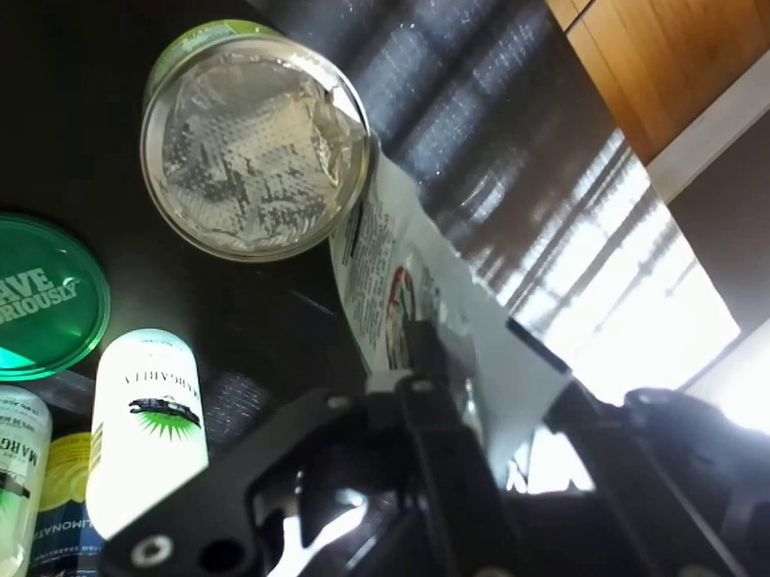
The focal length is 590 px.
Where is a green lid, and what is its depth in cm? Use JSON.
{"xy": [2, 296], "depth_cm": 27.9}
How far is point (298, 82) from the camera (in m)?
0.225
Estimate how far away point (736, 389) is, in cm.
134.1
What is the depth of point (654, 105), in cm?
139.4
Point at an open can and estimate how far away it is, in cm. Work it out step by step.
Location: (255, 152)
Endpoints: (142, 133), (370, 152)
Size in the image = √((370 - 142)² + (152 - 133)²) = 229 px
True size ≈ 8.9 cm
Distance from the camera = focal length × true size / size in the image = 590 × 8.9 / 229 = 22.9 cm
